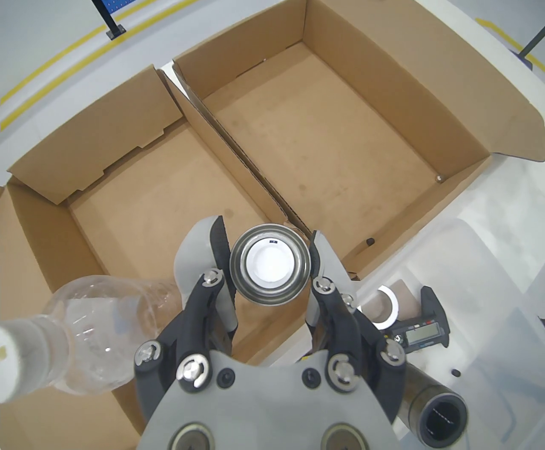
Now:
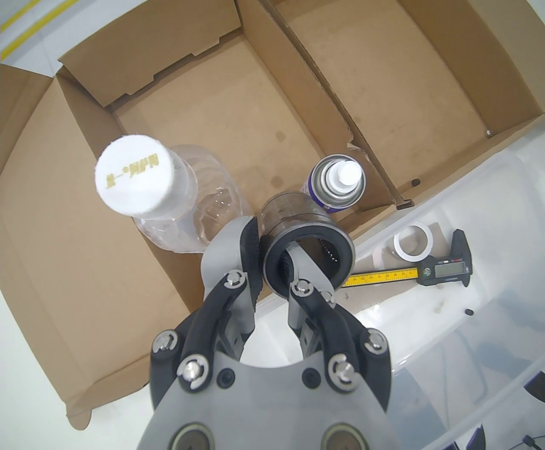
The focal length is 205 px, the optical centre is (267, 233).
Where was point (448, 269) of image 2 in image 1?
[421, 333]
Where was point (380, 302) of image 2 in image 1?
hidden
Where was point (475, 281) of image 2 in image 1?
[456, 338]
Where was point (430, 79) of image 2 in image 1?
[370, 137]
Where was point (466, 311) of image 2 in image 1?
[452, 371]
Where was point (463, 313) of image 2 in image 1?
[450, 374]
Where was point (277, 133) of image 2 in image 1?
[225, 210]
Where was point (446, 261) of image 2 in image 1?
[417, 326]
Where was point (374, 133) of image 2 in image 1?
[321, 198]
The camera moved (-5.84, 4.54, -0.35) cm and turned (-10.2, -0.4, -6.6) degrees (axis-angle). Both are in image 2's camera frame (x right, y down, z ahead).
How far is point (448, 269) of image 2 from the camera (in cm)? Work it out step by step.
Match in image 1: (421, 333)
Lens distortion: too large to triangulate
Depth by eye ≈ 23.4 cm
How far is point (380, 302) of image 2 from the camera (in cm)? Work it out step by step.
Match in image 1: hidden, so can't triangulate
Depth by eye ≈ 25.0 cm
